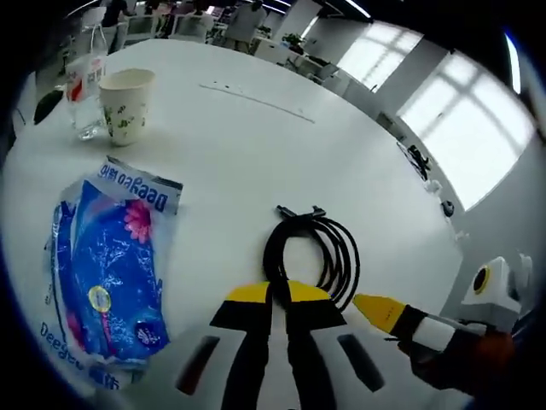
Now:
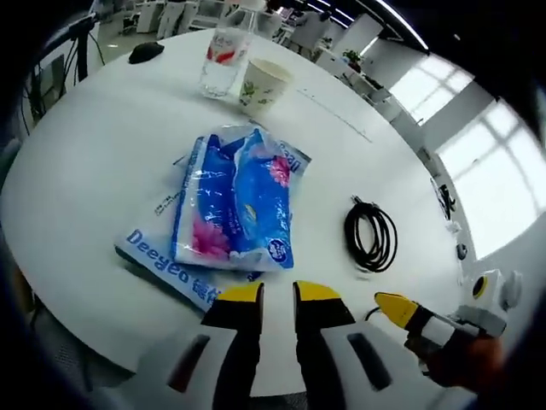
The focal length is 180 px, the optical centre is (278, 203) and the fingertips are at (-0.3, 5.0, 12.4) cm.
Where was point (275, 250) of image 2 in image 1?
[144, 335]
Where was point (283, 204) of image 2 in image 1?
[146, 266]
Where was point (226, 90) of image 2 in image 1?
[97, 123]
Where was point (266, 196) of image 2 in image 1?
[121, 262]
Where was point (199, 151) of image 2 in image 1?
[56, 226]
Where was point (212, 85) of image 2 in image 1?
[83, 125]
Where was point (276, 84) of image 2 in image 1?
[130, 96]
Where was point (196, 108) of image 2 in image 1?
[66, 161]
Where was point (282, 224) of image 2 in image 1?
[149, 296]
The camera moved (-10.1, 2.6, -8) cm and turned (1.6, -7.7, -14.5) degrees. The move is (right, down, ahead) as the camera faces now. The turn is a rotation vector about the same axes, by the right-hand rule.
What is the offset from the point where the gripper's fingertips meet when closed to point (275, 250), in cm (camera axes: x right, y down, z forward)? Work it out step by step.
Same point in image 1: (144, 335)
Lens distortion: too large to triangulate
Estimated depth ≈ 15.9 cm
Right of the camera ≈ -0.3 cm
Down from the camera ≈ 4.3 cm
Offset = (right, down, depth) - fingertips = (-0.3, 4.3, 15.9) - (-0.3, 5.0, 12.4) = (0.0, -0.7, 3.5) cm
Would the fingertips close on that exact spot? no
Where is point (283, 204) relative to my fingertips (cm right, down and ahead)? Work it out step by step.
Same point in image 1: (146, 266)
Lens distortion: too large to triangulate
Estimated depth ≈ 18.9 cm
Right of the camera = (x - centre x) × depth / focal length = (283 - 278) × 18.9 / 180 = 0.5 cm
Down from the camera = (y - centre y) × depth / focal length = (204 - 203) × 18.9 / 180 = 0.1 cm
Offset = (right, down, depth) - fingertips = (0.5, 0.1, 18.9) - (-0.3, 5.0, 12.4) = (0.8, -4.9, 6.5) cm
Would the fingertips close on that exact spot? no
